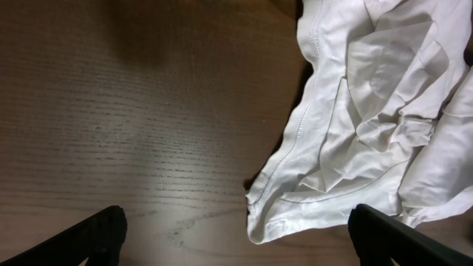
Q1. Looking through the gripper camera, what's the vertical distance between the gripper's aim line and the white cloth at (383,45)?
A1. You need 2.0 in up.

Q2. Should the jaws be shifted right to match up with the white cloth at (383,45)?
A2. Yes.

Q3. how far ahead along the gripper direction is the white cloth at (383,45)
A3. About 5.1 in, forward only.

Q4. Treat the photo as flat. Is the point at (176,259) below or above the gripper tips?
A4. In the photo, the point at (176,259) is below the gripper tips.

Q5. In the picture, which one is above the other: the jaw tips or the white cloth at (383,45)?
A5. In the picture, the white cloth at (383,45) is above the jaw tips.

